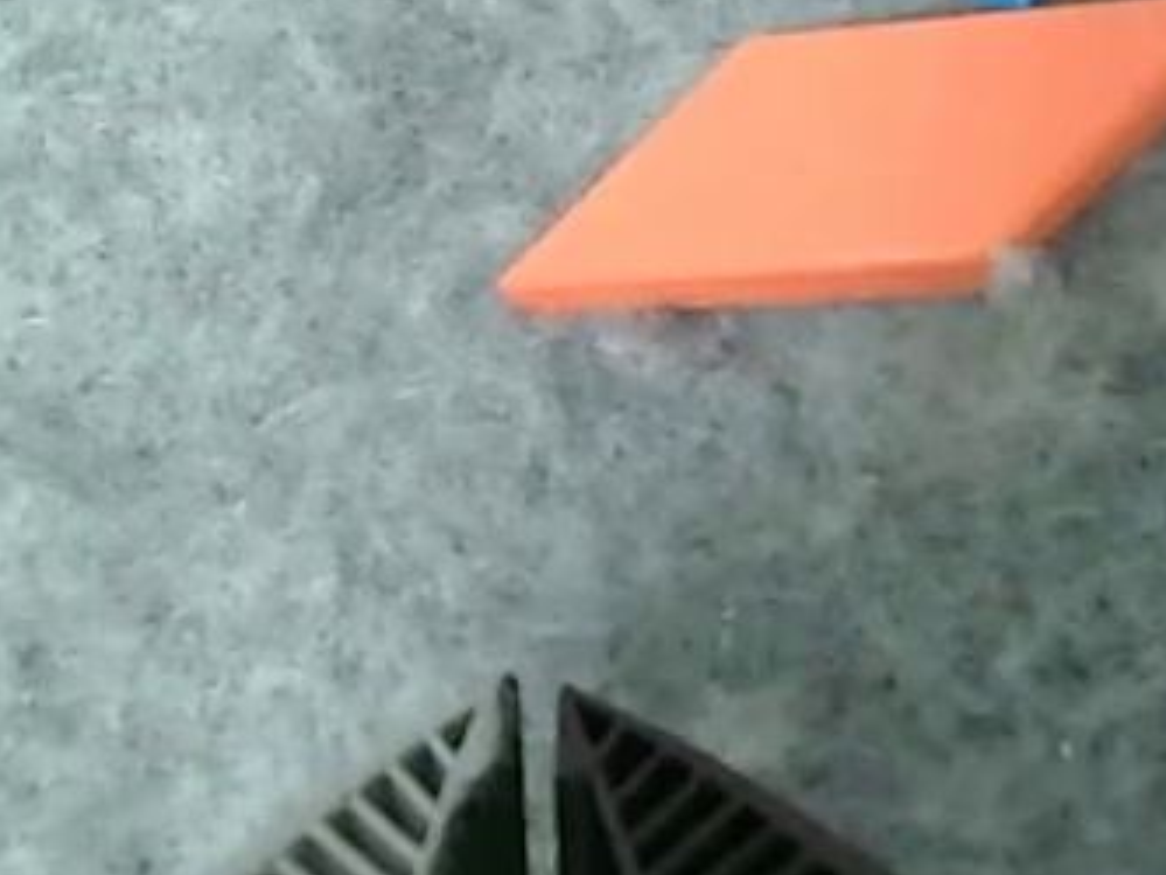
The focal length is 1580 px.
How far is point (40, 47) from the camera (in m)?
0.17
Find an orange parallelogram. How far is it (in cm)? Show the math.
Pixel: (870, 159)
Edges: (874, 27), (901, 295)
Apparent span = √((901 - 874)² + (295 - 27)²) = 269 px
Physical span ≈ 2.4 cm
Depth = focal length · physical span / apparent span = 1580 · 2.4 / 269 = 14.1 cm
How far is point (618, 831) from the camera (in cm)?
10.2
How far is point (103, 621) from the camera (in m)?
0.15
